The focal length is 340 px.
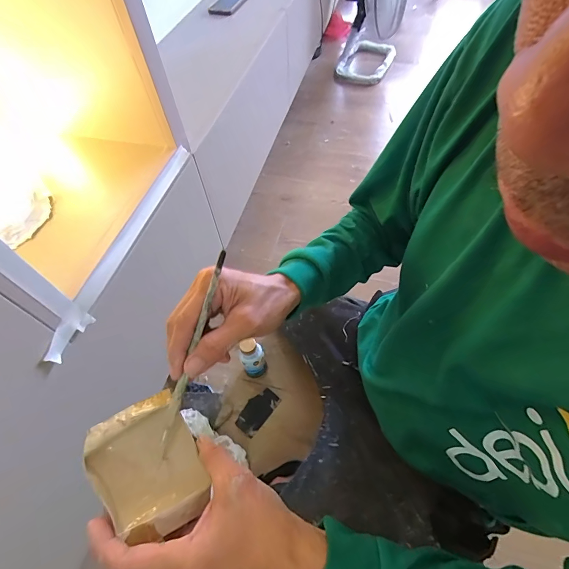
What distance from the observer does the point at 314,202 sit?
4.166 ft

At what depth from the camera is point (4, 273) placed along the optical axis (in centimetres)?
33.8

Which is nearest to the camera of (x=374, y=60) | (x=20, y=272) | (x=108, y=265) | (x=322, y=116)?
(x=20, y=272)

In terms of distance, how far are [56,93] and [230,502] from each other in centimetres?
73.9

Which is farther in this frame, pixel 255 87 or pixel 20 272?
pixel 255 87

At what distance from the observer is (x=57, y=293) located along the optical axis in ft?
1.335

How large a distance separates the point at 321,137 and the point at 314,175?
0.269 m

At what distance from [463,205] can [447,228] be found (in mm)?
25

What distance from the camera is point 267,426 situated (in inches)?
32.74

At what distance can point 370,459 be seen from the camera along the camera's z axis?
0.461 meters

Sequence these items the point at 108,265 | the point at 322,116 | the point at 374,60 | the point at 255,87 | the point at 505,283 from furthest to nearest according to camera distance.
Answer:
the point at 374,60
the point at 322,116
the point at 255,87
the point at 108,265
the point at 505,283

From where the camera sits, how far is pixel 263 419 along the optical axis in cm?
83.9

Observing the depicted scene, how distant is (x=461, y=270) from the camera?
272 millimetres

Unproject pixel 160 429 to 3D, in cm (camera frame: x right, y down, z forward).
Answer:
(-10.9, 12.7, 29.4)

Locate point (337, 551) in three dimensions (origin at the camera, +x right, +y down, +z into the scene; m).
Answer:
(0.042, 0.208, 0.263)

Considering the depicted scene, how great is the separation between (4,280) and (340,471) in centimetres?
45.4

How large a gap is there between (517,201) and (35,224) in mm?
599

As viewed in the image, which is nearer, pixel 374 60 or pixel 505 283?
pixel 505 283

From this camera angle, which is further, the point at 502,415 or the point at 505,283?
the point at 502,415

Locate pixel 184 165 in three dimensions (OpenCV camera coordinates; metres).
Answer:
(-0.178, -0.213, 0.600)

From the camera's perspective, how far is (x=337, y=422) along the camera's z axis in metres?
0.535

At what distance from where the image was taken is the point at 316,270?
0.345m

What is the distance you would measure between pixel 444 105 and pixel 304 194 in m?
1.046
